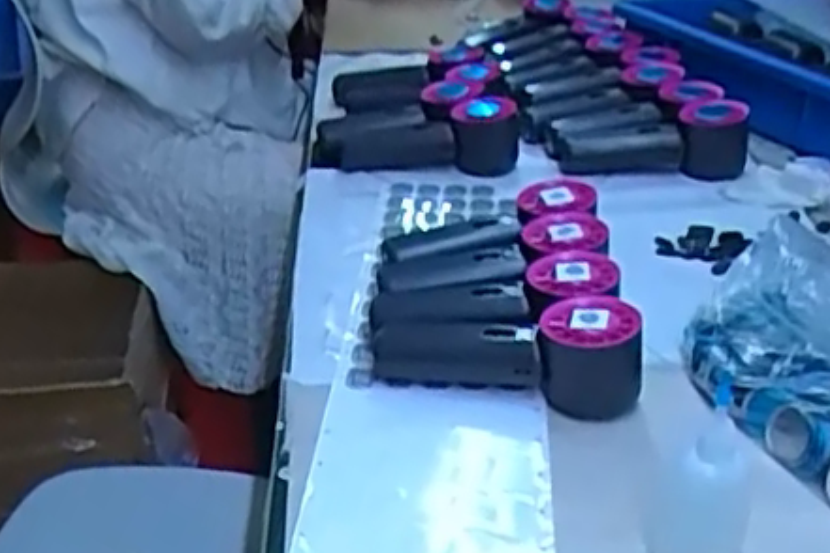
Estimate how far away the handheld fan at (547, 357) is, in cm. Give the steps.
Edges: (374, 357), (641, 357)
True size ≈ 15.9 cm
Size in pixels = 641 - 374 = 267 px
Focal length ≈ 1050 px
Distance = focal length × true size / size in pixels = 1050 × 15.9 / 267 = 62.5 cm
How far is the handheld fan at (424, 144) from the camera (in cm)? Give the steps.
Edges: (337, 141), (519, 140)
True size ≈ 16.2 cm
Size in pixels = √((519 - 337)² + (141 - 140)²) = 182 px
Distance = focal length × true size / size in pixels = 1050 × 16.2 / 182 = 93.5 cm
